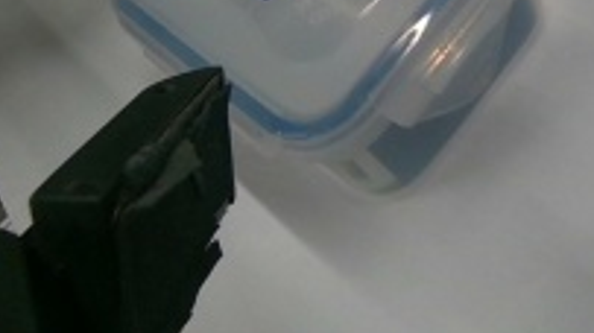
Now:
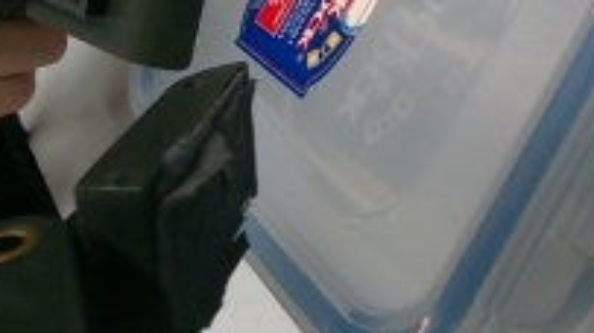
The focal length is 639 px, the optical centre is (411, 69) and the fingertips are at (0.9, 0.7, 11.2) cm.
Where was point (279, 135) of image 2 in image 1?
[244, 21]
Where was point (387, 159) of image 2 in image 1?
[322, 32]
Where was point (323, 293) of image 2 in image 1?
[263, 104]
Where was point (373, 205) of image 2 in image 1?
[307, 56]
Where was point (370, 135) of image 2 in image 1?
[312, 19]
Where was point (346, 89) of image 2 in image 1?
out of view
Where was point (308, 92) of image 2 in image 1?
out of view
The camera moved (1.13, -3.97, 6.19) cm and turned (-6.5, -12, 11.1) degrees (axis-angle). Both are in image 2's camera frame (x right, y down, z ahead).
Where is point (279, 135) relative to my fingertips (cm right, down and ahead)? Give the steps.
Match in image 1: (244, 21)
Lens distortion: small
Corrected for the turn = (244, 21) rotated by (6.5, 12, -11.1) degrees = (367, -30)
Shift in y = -30 - 135 = -165 px
Pixels from centre = -30 - 69 = -99 px
Depth = (focal length × move down - pixels from centre × move ahead) / shift = (639 × (-3.97) - (-99) × 6.19) / (-165) = (-2536.83 - (-612.81)) / (-165) = -1924.02 / (-165) = 11.7 cm
Right of the camera = (x - centre x) × depth / focal length = (279 - 411) × 11.7 / 639 = -2.4 cm
Down from the camera = (y - centre y) × depth / focal length = (135 - 69) × 11.7 / 639 = 1.2 cm
Offset = (right, down, depth) - fingertips = (-2.4, 1.2, 11.7) - (0.9, 0.7, 11.2) = (-3.3, 0.5, 0.5) cm
Between the fingers? maybe
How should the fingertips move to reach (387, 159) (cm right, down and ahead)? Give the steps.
Match in image 1: (322, 32)
Lens distortion: small
Corrected for the turn = (322, 32) rotated by (6.5, 12, -11.1) degrees = (443, -36)
Shift in y = -36 - 159 = -195 px
Pixels from centre = -36 - 69 = -105 px
Depth = (focal length × move down - pixels from centre × move ahead) / shift = (639 × (-3.97) - (-105) × 6.19) / (-195) = (-2536.83 - (-649.95)) / (-195) = -1886.88 / (-195) = 9.7 cm
Right of the camera = (x - centre x) × depth / focal length = (387 - 411) × 9.7 / 639 = -0.4 cm
Down from the camera = (y - centre y) × depth / focal length = (159 - 69) × 9.7 / 639 = 1.4 cm
Offset = (right, down, depth) - fingertips = (-0.4, 1.4, 9.7) - (0.9, 0.7, 11.2) = (-1.3, 0.7, -1.5) cm
Between the fingers? yes
